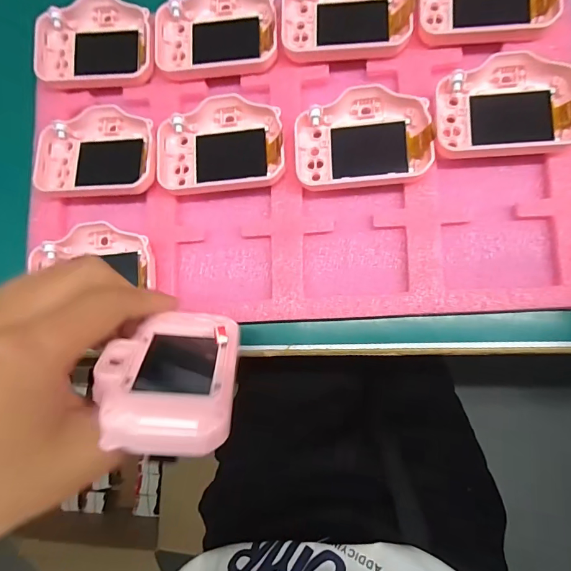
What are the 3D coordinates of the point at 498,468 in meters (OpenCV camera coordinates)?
(0.665, 0.572, 1.168)

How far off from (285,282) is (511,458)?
49.15 inches

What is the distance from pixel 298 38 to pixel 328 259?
15.2 centimetres

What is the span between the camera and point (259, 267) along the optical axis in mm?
263

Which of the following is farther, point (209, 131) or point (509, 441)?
point (509, 441)

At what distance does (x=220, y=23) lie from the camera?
0.950 ft

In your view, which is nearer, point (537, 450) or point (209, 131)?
point (209, 131)

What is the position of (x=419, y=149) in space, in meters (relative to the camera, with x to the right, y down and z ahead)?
(0.083, -0.084, 0.244)

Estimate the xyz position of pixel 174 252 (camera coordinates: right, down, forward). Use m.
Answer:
(-0.075, -0.022, 0.268)

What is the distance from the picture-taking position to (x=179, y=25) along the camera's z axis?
29.1 centimetres

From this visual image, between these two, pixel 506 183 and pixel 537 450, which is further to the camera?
pixel 537 450

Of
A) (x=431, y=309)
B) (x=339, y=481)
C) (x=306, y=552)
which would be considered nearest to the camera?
(x=431, y=309)

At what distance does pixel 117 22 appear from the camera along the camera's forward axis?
0.984 ft

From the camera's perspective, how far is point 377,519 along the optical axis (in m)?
0.343

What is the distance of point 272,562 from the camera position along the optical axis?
0.309 metres

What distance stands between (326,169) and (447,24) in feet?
0.407

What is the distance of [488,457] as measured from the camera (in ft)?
3.906

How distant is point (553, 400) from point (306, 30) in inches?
46.78

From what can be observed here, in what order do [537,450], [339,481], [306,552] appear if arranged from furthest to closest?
[537,450] > [339,481] > [306,552]

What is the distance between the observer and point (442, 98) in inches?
10.02

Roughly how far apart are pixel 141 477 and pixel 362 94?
96.6 centimetres

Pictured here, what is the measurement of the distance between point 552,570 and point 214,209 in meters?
1.366

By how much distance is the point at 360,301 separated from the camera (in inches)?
9.46
